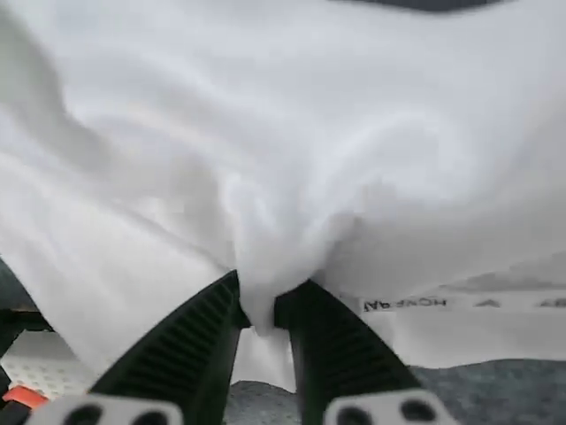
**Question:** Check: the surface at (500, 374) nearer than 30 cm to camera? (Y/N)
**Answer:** Y.

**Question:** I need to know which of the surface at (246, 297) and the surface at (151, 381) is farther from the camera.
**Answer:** That would be the surface at (246, 297).

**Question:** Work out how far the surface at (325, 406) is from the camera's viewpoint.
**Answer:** Roughly 8.0 cm from the viewpoint.

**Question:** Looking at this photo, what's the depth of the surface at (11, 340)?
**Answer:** The depth is 19.5 cm.

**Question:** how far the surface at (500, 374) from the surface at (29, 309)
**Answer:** It comes to 19.3 cm.

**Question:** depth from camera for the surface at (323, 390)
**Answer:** 8.4 cm or so.

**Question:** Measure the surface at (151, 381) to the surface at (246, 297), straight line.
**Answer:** Straight line: 4.5 cm.

